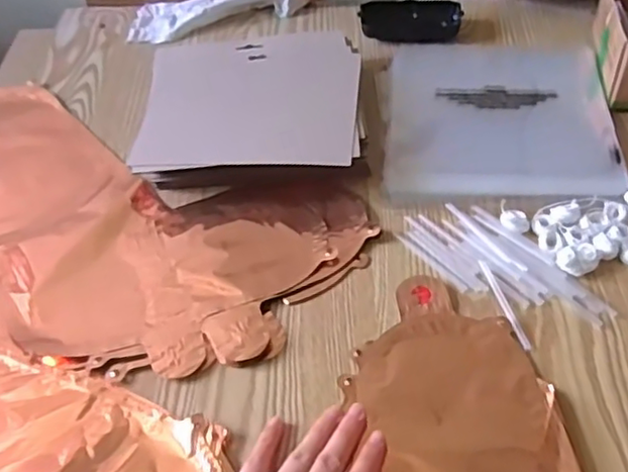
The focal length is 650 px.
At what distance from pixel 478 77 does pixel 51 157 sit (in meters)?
0.429

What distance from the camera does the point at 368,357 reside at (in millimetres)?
458

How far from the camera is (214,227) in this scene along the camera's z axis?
21.57 inches

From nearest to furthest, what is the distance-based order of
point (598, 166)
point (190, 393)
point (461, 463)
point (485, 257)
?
point (461, 463) → point (190, 393) → point (485, 257) → point (598, 166)

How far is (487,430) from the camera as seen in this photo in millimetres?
415

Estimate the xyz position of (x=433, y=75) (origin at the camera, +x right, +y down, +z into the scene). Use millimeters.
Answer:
(122, -163, 654)

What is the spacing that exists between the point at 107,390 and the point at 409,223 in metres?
0.266

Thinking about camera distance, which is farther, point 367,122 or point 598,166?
point 367,122

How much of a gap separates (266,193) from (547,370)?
0.275 m

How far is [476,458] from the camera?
0.403 metres

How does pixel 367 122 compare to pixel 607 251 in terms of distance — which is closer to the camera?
pixel 607 251

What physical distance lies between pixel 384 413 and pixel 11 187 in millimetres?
413

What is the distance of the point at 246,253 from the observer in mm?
523

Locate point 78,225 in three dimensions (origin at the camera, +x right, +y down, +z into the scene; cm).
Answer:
(-20.4, -0.9, 56.7)

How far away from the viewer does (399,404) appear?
0.433m

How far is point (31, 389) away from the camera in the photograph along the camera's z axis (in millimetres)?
463

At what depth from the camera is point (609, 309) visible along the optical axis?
467 mm

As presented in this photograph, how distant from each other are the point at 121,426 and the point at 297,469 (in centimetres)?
12.7

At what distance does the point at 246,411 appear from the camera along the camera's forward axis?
440 millimetres

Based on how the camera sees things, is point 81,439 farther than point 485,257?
No

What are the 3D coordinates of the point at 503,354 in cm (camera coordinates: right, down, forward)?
(13.2, 8.3, 44.6)

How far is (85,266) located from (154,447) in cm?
17.9

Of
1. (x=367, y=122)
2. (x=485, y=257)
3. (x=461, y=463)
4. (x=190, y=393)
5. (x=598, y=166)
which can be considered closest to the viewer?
(x=461, y=463)
